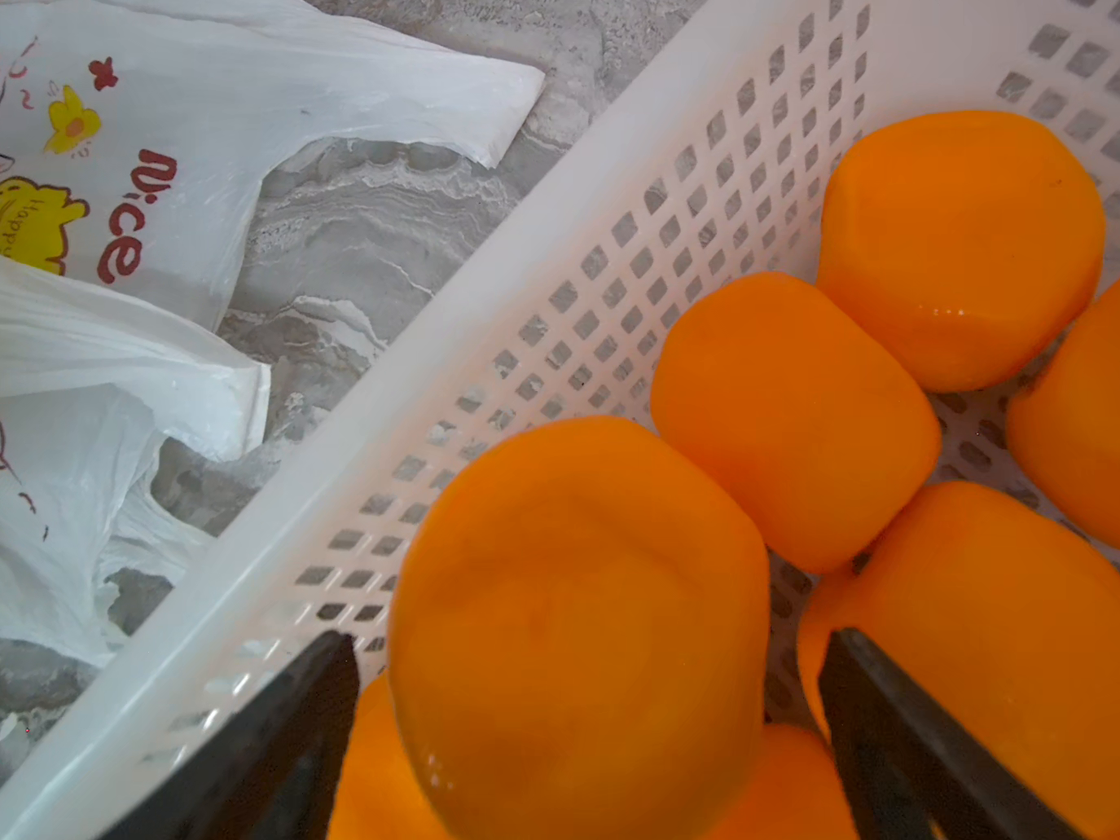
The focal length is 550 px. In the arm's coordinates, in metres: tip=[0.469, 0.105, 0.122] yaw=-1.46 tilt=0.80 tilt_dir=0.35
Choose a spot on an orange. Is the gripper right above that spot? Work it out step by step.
Orange: pixel (579, 563)
Going straight down, the gripper lands at: (597, 662)
Offset right in the image ≈ -0.002 m
Offset up in the image ≈ 0.015 m
Image right, in the arm's axes = (cos(yaw), sin(yaw)) = (cos(-1.46), sin(-1.46)) = (0.111, -0.994)
Image up, in the arm's axes = (-sin(yaw), cos(yaw)) = (0.994, 0.111)
Move = offset right · image right + offset up · image up = -0.002 · (0.111, -0.994) + 0.015 · (0.994, 0.111) = (0.015, 0.004) m
Goal = tip + move = (0.469, 0.105) + (0.015, 0.004) = (0.484, 0.109) m
Length of the move = √(0.015² + 0.004²) = 0.016 m
Lined up (within 0.02 m)? 0.016 < 0.02, so yes
